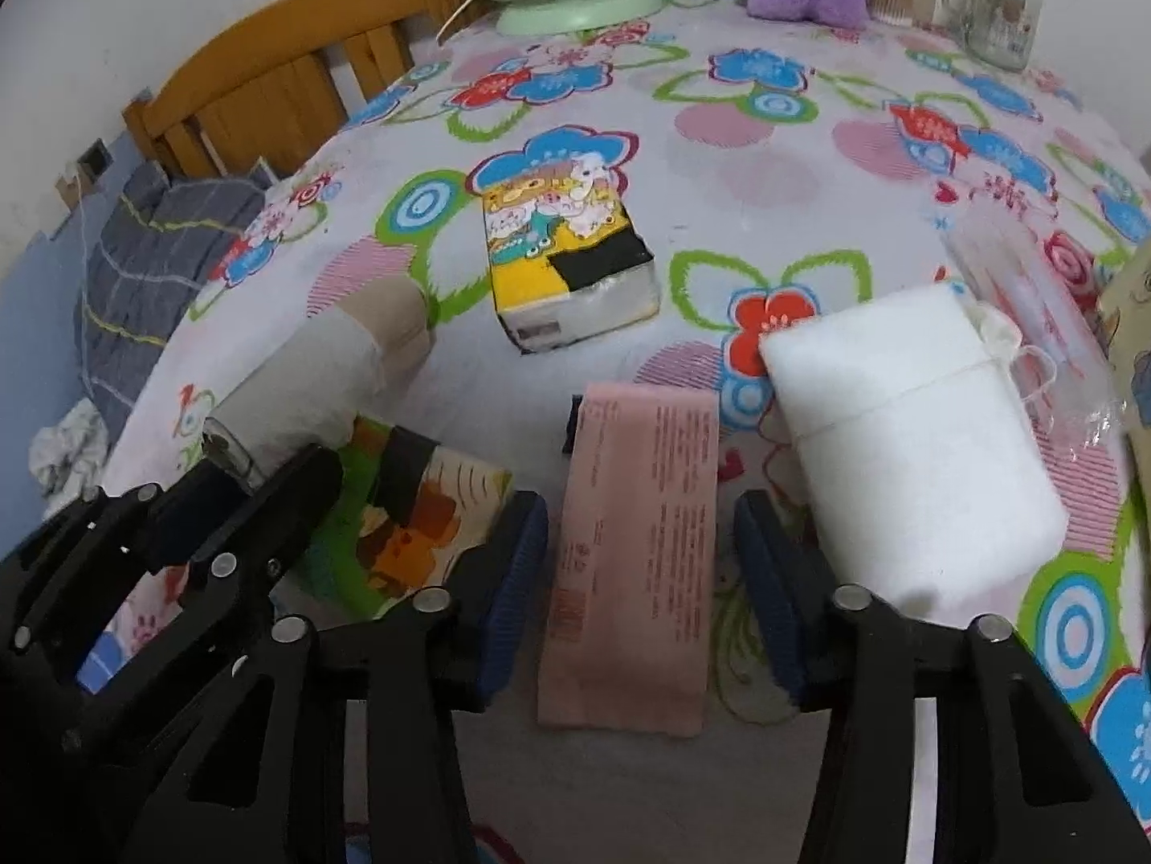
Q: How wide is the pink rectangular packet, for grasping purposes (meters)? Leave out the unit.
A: 0.038
